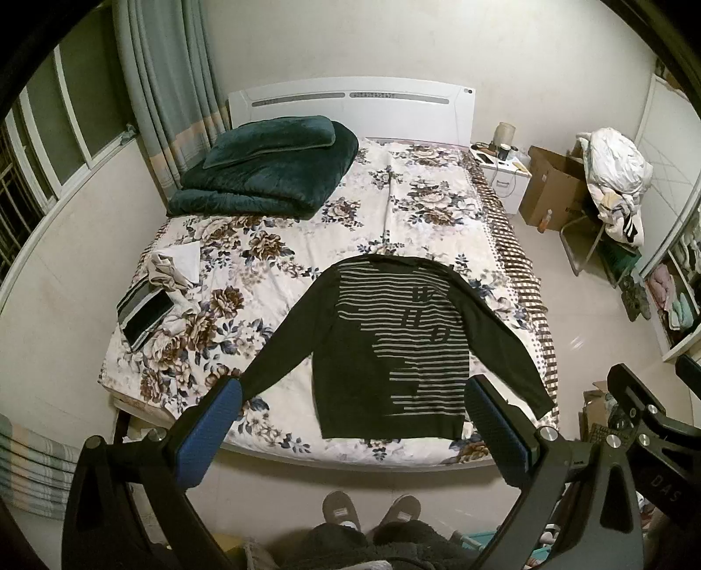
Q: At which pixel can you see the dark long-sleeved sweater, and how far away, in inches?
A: (386,350), 28 inches
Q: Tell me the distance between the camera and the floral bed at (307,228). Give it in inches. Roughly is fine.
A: 40 inches
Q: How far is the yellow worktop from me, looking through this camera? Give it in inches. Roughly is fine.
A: I can't find the yellow worktop in this picture.
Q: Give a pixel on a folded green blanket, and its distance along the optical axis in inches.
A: (262,170), 40 inches
